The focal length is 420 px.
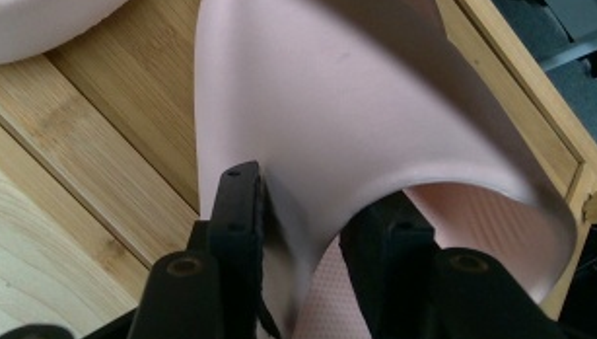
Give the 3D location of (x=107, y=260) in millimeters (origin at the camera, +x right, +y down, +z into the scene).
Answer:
(-134, 64, 288)

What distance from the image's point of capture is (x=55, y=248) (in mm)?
274

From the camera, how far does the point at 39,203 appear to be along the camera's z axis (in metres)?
0.274

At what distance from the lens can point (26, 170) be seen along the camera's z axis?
273 mm

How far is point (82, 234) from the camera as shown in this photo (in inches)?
11.13

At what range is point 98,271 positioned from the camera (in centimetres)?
28.4

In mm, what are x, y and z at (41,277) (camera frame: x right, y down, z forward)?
(-170, 71, 266)

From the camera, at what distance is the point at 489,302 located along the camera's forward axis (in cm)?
6.4

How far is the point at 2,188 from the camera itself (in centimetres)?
26.5

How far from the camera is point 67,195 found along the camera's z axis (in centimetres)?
28.2

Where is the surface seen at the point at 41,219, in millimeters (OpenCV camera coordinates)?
(-174, 34, 273)

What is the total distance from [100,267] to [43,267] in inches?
1.39

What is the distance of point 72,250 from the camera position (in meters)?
0.279
